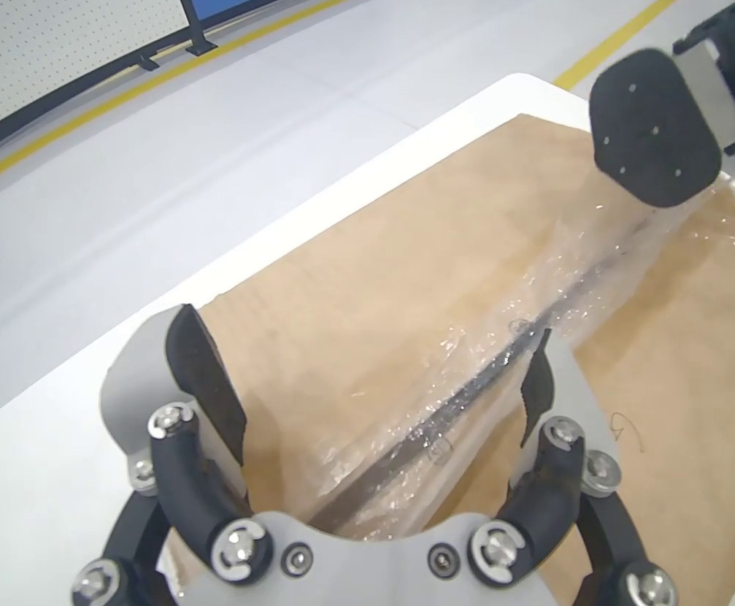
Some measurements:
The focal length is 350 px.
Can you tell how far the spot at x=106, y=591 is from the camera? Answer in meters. ~0.059m
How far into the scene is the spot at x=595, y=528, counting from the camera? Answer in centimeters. ~7.1cm
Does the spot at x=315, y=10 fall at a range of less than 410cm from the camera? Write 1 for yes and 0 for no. 1
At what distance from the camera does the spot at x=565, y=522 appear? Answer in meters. ~0.064m
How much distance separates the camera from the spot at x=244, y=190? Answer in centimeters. ~138.4cm
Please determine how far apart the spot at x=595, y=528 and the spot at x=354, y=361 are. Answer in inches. ~4.0in
